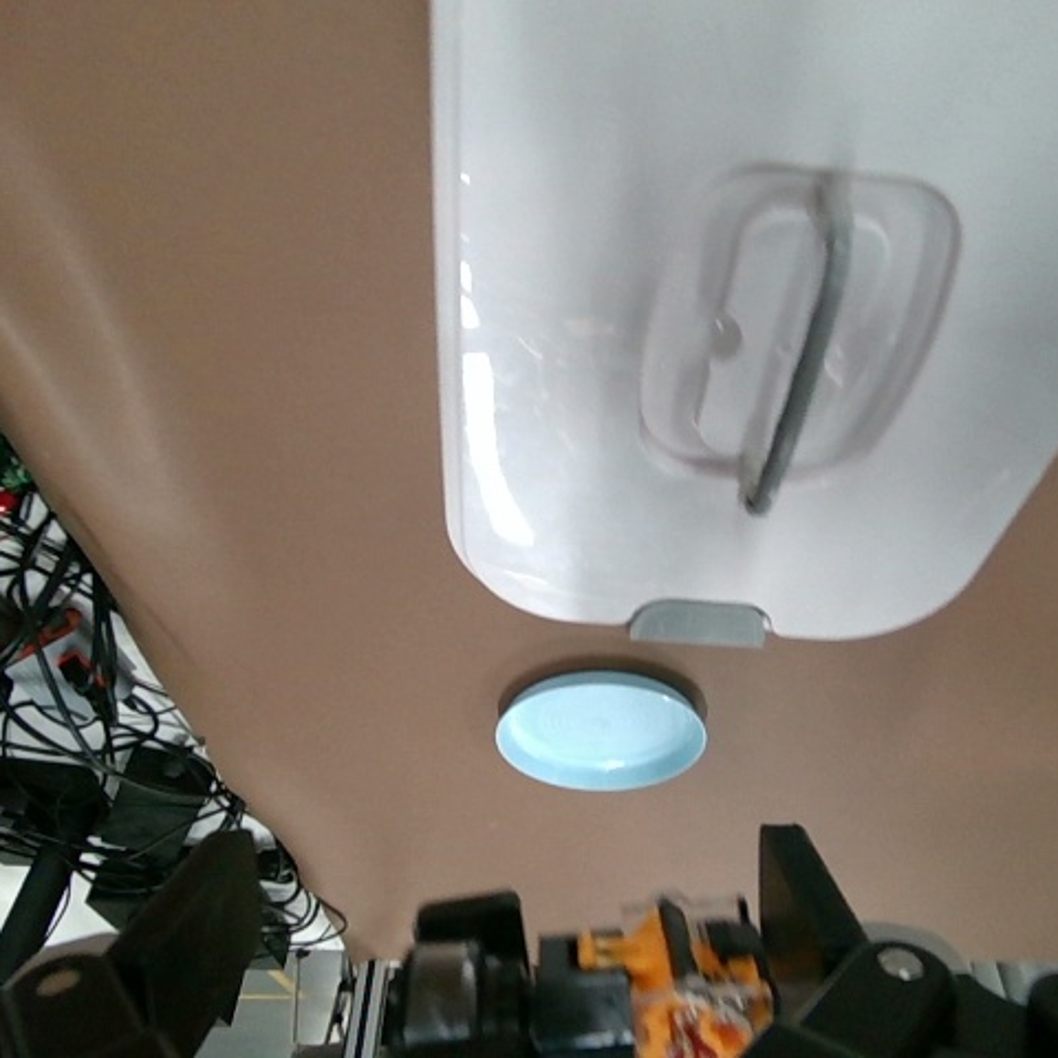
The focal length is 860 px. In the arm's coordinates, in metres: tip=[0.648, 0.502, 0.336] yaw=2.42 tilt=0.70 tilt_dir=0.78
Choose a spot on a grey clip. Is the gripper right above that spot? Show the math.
Grey clip: at (702, 627)
Spot straight below the gripper: (555, 317)
Offset right in the picture ≈ 0.067 m
Offset up in the picture ≈ -0.164 m
Picture right, in the arm's axes = (cos(yaw), sin(yaw)) = (cos(2.42), sin(2.42)) = (-0.751, 0.661)
Picture up, in the arm's axes = (-sin(yaw), cos(yaw)) = (-0.661, -0.751)
Move = offset right × picture right + offset up × picture up = 0.067 × (-0.751, 0.661) + (-0.164) × (-0.661, -0.751) = (0.058, 0.167) m
Target = tip + move = (0.648, 0.502) + (0.058, 0.167) = (0.706, 0.669) m
Length of the move = √(0.058² + 0.167²) = 0.177 m
Lined up (within 0.02 m)? 0.177 ≥ 0.02, so no
